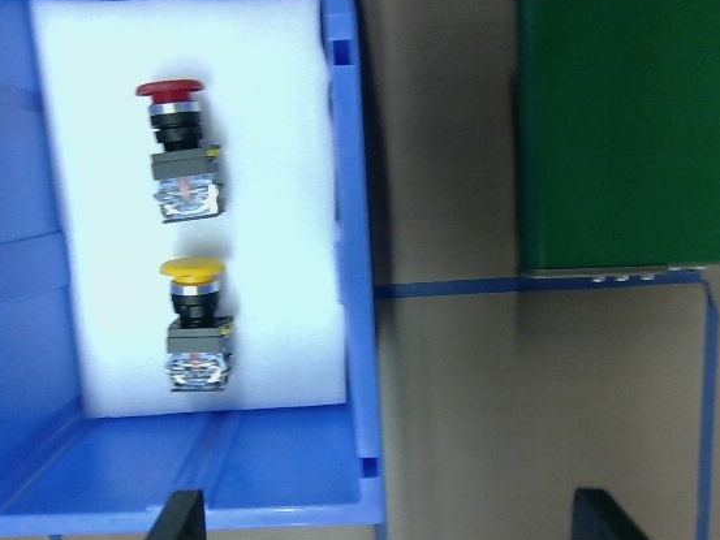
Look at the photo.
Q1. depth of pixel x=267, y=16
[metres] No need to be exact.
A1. 0.36 m

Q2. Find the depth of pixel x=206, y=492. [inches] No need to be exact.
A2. 12 in

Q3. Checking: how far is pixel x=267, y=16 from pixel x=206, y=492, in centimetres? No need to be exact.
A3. 27 cm

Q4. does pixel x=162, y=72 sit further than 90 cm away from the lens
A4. No

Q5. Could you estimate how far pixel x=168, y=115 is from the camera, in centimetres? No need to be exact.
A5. 34 cm

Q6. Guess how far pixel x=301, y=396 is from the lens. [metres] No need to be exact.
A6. 0.39 m

